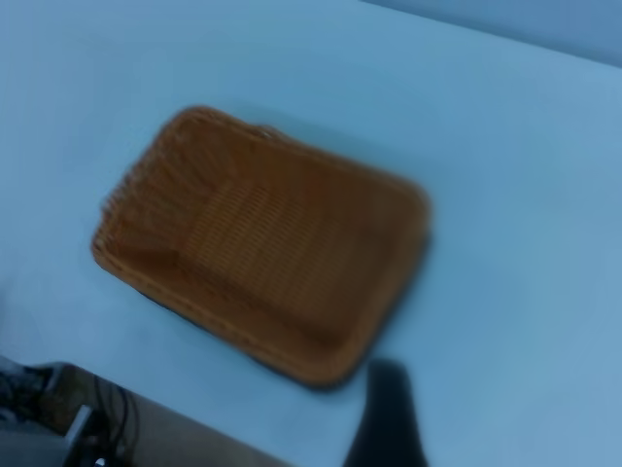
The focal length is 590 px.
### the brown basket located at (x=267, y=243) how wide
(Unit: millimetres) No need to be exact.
197 millimeters

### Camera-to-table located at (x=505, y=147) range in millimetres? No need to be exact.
672 millimeters

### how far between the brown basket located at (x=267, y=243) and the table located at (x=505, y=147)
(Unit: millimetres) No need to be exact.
290 millimeters

